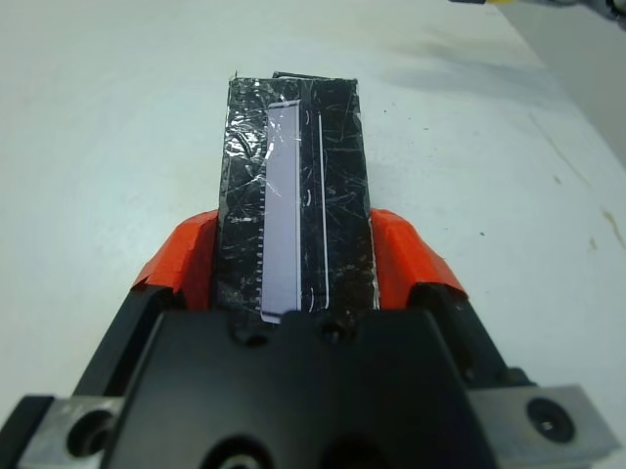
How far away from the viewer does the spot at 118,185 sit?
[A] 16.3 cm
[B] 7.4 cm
A
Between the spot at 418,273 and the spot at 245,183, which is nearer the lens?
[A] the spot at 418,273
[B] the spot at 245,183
A
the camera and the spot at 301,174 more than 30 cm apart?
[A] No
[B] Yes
A
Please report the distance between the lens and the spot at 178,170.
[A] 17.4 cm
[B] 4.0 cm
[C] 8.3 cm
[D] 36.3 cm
A
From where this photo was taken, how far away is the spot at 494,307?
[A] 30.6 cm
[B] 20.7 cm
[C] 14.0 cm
C
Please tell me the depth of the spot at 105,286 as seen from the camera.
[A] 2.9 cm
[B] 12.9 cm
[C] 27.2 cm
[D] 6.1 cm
B
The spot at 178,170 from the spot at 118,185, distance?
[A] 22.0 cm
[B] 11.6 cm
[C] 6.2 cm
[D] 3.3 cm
D
